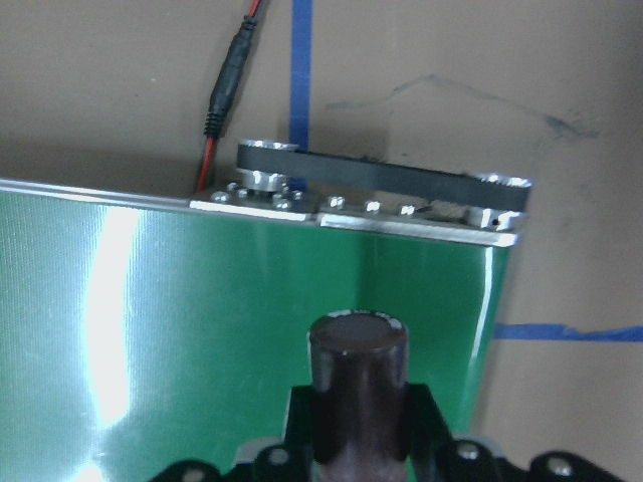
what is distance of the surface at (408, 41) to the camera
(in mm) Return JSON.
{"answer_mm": 230}
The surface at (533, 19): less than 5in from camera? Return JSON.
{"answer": false}
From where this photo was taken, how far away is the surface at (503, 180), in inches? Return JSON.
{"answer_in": 7.0}
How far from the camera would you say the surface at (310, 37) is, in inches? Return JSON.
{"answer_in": 9.0}
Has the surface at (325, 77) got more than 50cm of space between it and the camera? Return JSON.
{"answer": false}
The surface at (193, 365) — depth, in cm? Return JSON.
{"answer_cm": 19.2}
